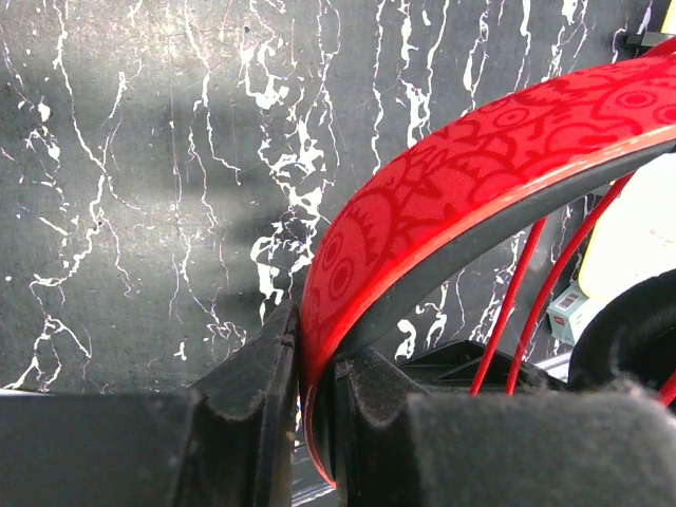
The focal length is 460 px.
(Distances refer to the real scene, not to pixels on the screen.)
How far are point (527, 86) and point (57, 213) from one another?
0.401 metres

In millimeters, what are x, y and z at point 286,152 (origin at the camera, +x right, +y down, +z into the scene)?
(-37, -73, 329)

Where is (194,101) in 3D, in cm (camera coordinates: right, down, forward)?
(-9.1, -9.6, 28.6)

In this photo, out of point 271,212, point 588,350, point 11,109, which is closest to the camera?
point 588,350

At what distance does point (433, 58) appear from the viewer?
0.366 metres

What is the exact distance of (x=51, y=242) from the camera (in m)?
0.270

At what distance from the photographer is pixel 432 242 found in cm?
8.3

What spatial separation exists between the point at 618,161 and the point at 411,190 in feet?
0.117

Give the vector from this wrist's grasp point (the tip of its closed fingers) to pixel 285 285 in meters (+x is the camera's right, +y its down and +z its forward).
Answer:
(-0.034, 0.007, 0.218)

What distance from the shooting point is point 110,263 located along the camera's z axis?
29.2cm

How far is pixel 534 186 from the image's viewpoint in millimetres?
79

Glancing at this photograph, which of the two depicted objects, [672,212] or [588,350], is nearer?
[588,350]

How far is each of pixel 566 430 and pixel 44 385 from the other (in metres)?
0.348

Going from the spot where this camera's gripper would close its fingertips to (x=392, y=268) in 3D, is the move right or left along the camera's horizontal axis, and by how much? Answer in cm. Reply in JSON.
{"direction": "right", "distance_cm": 1.8}

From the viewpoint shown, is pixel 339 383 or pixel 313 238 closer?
pixel 339 383

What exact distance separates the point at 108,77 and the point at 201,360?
0.209 m

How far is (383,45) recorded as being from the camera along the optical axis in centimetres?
34.0

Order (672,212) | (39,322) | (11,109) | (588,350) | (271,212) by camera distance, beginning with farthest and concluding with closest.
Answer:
(672,212)
(271,212)
(39,322)
(11,109)
(588,350)

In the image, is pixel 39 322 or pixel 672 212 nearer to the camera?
pixel 39 322

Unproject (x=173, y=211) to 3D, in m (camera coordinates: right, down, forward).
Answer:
(-0.110, -0.028, 0.302)

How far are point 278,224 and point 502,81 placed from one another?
0.790 ft

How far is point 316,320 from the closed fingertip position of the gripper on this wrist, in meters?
0.048

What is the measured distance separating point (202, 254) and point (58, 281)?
92mm

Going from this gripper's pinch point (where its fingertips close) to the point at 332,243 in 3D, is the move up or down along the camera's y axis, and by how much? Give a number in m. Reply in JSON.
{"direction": "up", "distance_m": 0.022}

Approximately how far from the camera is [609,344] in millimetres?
162

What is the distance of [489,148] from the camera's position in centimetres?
8.8

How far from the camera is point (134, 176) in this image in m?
0.283
